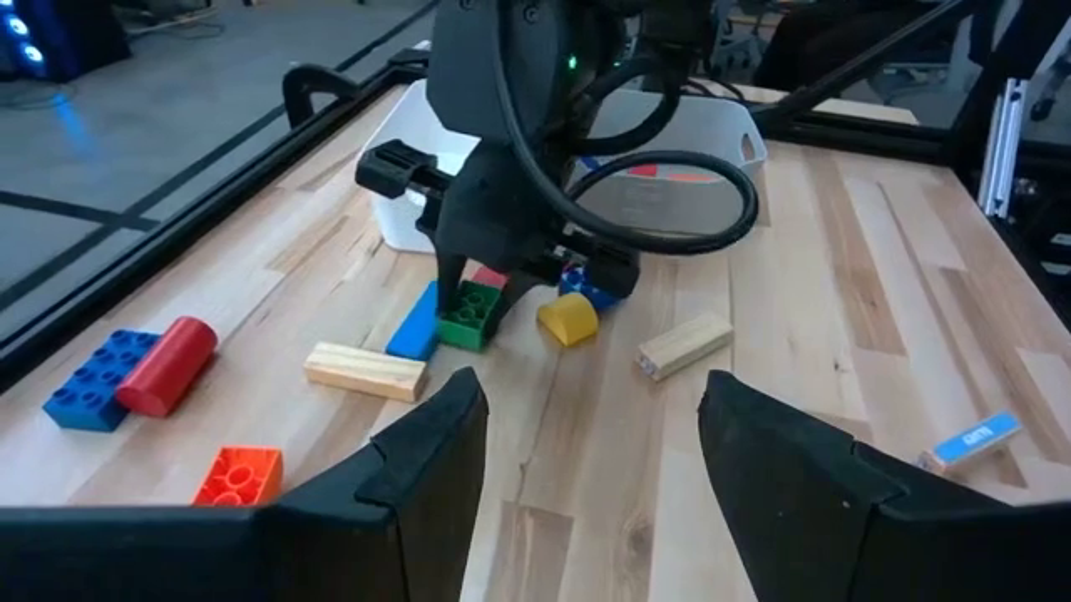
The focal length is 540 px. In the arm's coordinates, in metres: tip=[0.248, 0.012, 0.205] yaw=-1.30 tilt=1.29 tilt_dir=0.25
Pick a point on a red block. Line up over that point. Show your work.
Red block: pixel (151, 392)
Going straight down, the gripper lands: below the image
Offset right in the image ≈ -0.228 m
Offset up in the image ≈ 0.145 m
Image right, in the arm's axes = (cos(yaw), sin(yaw)) = (cos(-1.30), sin(-1.30)) = (0.267, -0.964)
Image up, in the arm's axes = (-sin(yaw), cos(yaw)) = (0.964, 0.267)
Move = offset right × image right + offset up × image up = -0.228 × (0.267, -0.964) + 0.145 × (0.964, 0.267) = (0.079, 0.259) m
Target = tip + move = (0.248, 0.012) + (0.079, 0.259) = (0.327, 0.271) m
Distance to move = √(0.079² + 0.259²) = 0.271 m
Lined up before moving (within 0.02 m)? 0.271 ≥ 0.02, so no
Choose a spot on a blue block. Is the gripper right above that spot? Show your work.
Blue block: pixel (84, 407)
Going straight down, the gripper lands: below the image
Offset right in the image ≈ -0.264 m
Offset up in the image ≈ 0.137 m
Image right, in the arm's axes = (cos(yaw), sin(yaw)) = (cos(-1.30), sin(-1.30)) = (0.267, -0.964)
Image up, in the arm's axes = (-sin(yaw), cos(yaw)) = (0.964, 0.267)
Move = offset right × image right + offset up × image up = -0.264 × (0.267, -0.964) + 0.137 × (0.964, 0.267) = (0.062, 0.291) m
Target = tip + move = (0.248, 0.012) + (0.062, 0.291) = (0.310, 0.303) m
Distance to move = √(0.062² + 0.291²) = 0.298 m
Lined up (within 0.02 m)? 0.298 ≥ 0.02, so no
